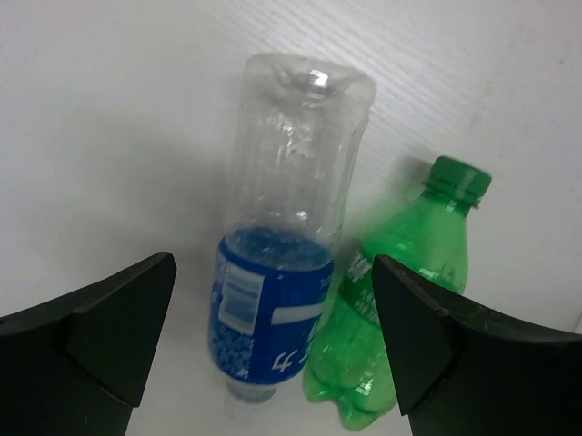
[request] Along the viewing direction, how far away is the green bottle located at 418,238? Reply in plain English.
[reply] The green bottle located at 418,238 sits about 18.1 cm away.
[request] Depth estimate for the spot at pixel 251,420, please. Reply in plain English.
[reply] Somewhere near 26.5 cm.
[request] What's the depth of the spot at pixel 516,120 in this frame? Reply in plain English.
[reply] Looks like 21.1 cm.
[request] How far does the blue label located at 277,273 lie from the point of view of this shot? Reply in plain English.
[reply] Close to 16.7 cm.
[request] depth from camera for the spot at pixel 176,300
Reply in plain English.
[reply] 23.7 cm, roughly.
